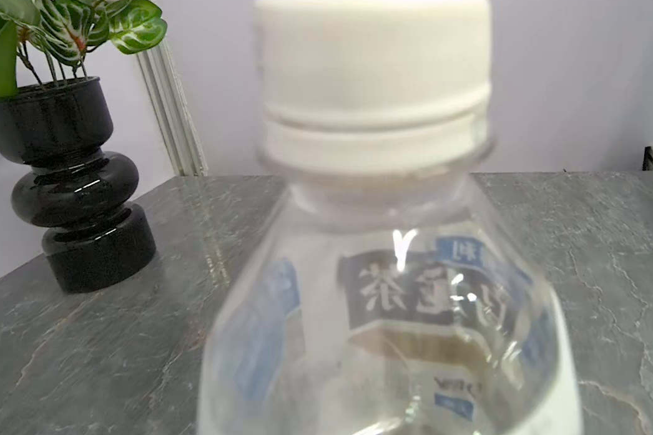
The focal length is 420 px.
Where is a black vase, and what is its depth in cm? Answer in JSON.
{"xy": [52, 125], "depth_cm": 35.5}
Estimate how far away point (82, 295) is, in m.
0.400
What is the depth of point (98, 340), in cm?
33.9
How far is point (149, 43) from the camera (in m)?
0.397
